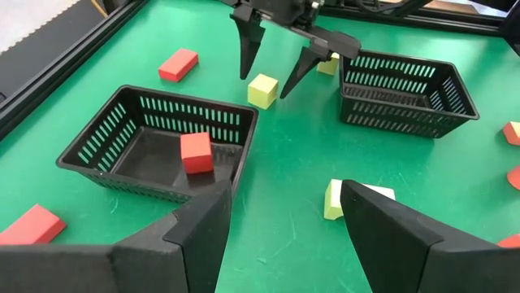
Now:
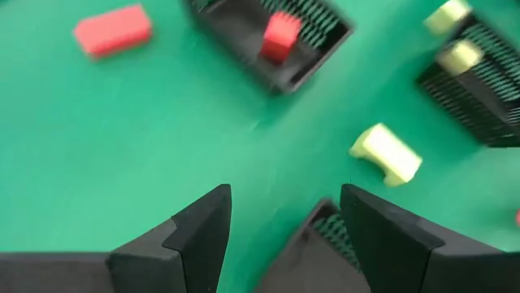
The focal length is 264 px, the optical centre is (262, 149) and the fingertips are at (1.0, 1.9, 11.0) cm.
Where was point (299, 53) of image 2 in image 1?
[225, 153]
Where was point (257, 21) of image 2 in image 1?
[171, 148]
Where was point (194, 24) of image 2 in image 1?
[107, 188]
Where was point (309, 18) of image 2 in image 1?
[217, 121]
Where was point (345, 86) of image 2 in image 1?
[284, 158]
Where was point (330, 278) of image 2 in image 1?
out of view
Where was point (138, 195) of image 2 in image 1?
out of view
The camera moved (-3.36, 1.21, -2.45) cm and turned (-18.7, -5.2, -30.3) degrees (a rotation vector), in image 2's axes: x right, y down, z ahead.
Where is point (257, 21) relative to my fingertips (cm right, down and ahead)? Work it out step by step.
Same point in image 1: (171, 148)
Lens distortion: small
Without the rotation = (171, 148) rotated by (18.7, 5.2, 30.3) degrees = (227, 20)
Parallax in x = 227 − 257 = -30 px
Pixels from centre = 227 − 262 = -35 px
Depth = (focal length × move right − pixels from centre × move ahead) ÷ parallax = (264 × (-3.36) − (-35) × (-2.45)) ÷ (-30) = (-887.04 − 85.75) ÷ (-30) = -972.79 ÷ (-30) = 32.4 cm
Right of the camera = (x − centre x) × depth ÷ focal length = (257 − 262) × 32.4 ÷ 264 = -0.6 cm
Down from the camera = (y − centre y) × depth ÷ focal length = (21 − 149) × 32.4 ÷ 264 = -15.7 cm
From the fingertips = (right, down, depth) − fingertips = (-0.6, -15.7, 32.4) − (1.0, 1.9, 11.0) = (-1.6, -17.6, 21.4) cm
Between the fingers? no
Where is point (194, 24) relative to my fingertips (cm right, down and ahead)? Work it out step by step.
Same point in image 1: (107, 188)
Lens distortion: small
Without the rotation = (107, 188) rotated by (18.7, 5.2, 30.3) degrees = (154, 27)
Parallax in x = 154 − 194 = -40 px
Pixels from centre = 154 − 262 = -108 px
Depth = (focal length × move right − pixels from centre × move ahead) ÷ parallax = (264 × (-3.36) − (-108) × (-2.45)) ÷ (-40) = (-887.04 − 264.6) ÷ (-40) = -1151.64 ÷ (-40) = 28.8 cm
Right of the camera = (x − centre x) × depth ÷ focal length = (194 − 262) × 28.8 ÷ 264 = -7.4 cm
Down from the camera = (y − centre y) × depth ÷ focal length = (24 − 149) × 28.8 ÷ 264 = -13.6 cm
From the fingertips = (right, down, depth) − fingertips = (-7.4, -13.6, 28.8) − (1.0, 1.9, 11.0) = (-8.4, -15.5, 17.8) cm
Between the fingers? no
